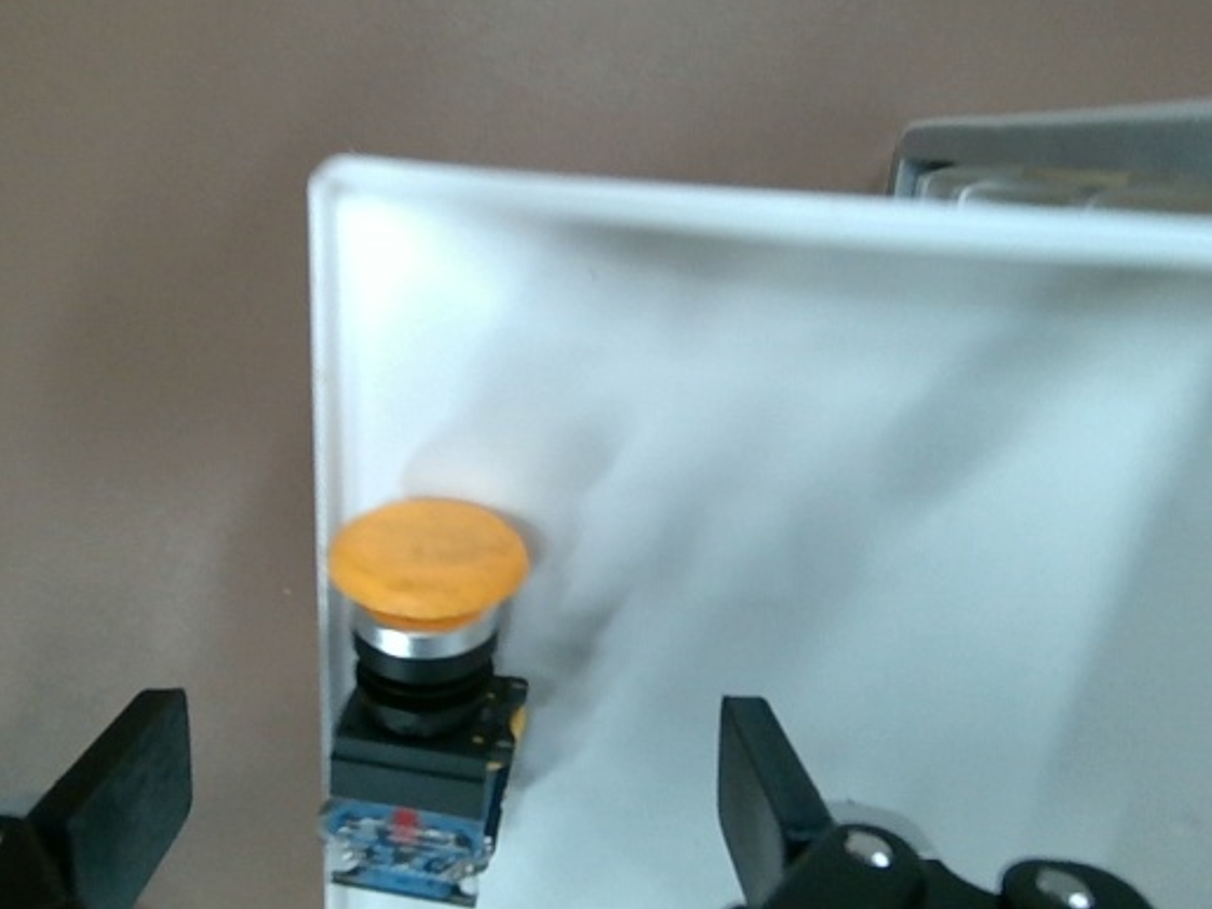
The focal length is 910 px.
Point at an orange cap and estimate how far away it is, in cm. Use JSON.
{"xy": [426, 562], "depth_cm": 17.4}
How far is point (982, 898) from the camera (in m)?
0.10
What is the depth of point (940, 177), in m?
0.32
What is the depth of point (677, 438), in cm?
18.3
